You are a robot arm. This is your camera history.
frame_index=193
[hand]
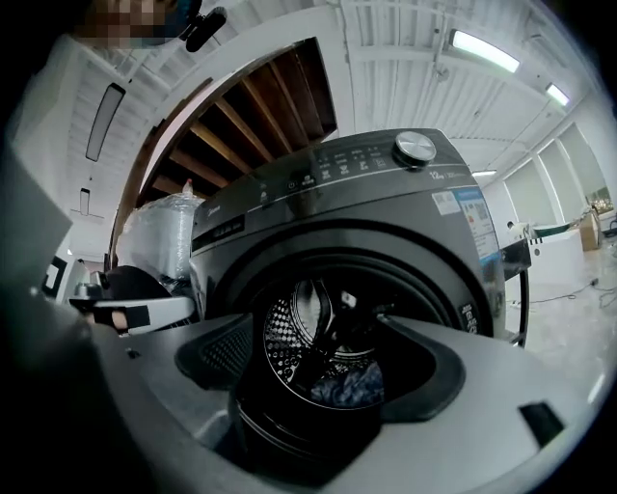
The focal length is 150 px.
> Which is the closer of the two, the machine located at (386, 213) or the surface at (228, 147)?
The machine located at (386, 213)
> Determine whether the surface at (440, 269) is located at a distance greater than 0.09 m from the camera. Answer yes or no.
Yes
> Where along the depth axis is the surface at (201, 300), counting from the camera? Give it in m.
About 0.24 m
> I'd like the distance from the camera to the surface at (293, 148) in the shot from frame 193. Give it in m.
About 1.69 m
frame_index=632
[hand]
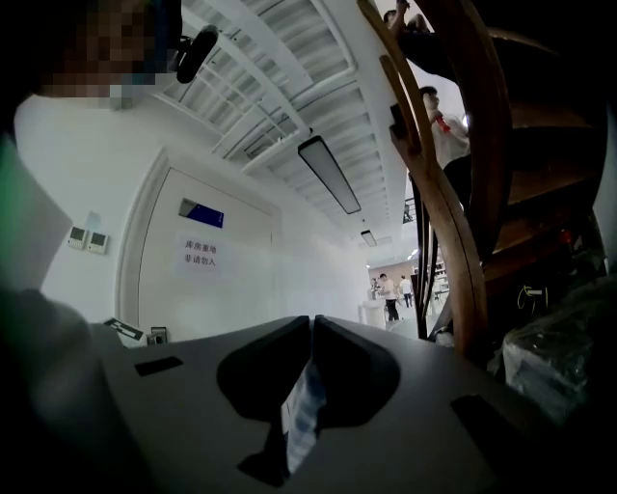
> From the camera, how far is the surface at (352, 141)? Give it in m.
About 1.20 m
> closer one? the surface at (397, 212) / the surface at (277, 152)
The surface at (277, 152)
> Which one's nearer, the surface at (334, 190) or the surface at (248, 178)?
The surface at (248, 178)
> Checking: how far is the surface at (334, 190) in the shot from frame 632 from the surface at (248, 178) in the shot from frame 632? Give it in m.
About 0.82 m
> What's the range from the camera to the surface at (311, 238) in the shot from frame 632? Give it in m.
About 1.92 m
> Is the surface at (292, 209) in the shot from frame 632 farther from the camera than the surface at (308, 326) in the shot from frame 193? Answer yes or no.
Yes
